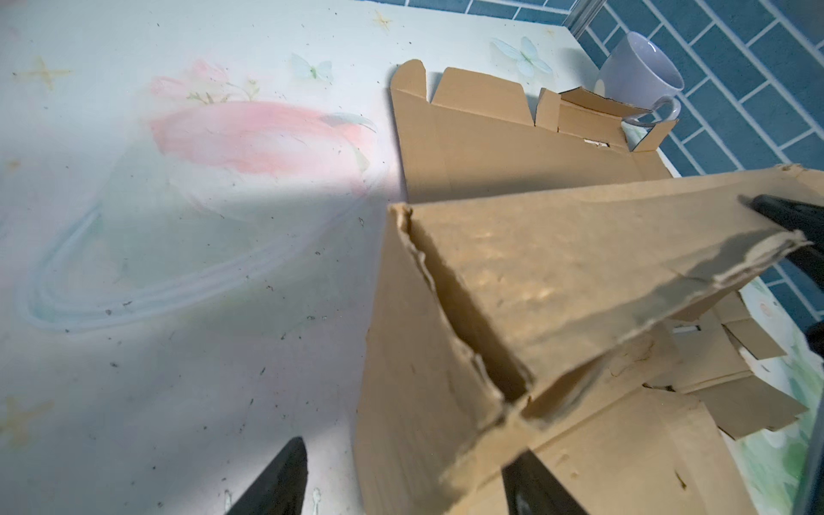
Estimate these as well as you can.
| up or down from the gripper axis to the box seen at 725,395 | Down. |
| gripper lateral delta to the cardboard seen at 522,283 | Right 27 millimeters. |
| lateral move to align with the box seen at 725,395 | Right 357 millimeters. |
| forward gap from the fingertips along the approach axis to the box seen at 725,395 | 162 millimeters. |
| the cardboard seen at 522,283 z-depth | 63 millimeters. |
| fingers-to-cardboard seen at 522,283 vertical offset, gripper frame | Up 59 millimeters. |
